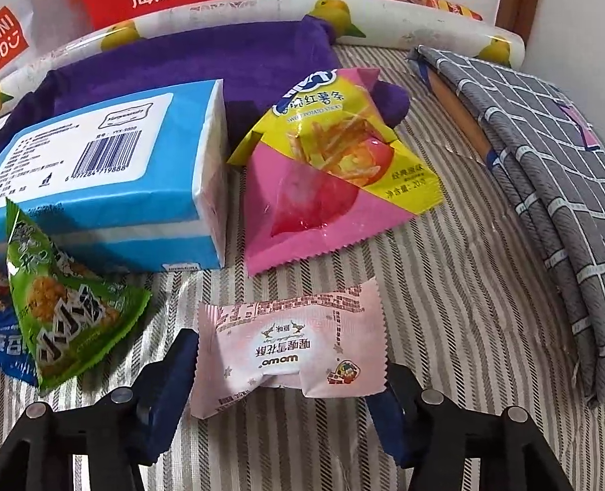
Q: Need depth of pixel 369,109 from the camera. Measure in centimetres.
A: 12.9
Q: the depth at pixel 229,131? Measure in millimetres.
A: 173
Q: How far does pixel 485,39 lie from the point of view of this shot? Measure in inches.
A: 11.7
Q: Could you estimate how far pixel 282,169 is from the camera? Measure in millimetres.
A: 131
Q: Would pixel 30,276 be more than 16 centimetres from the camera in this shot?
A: No.
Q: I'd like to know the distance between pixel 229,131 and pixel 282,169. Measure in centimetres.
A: 6.5
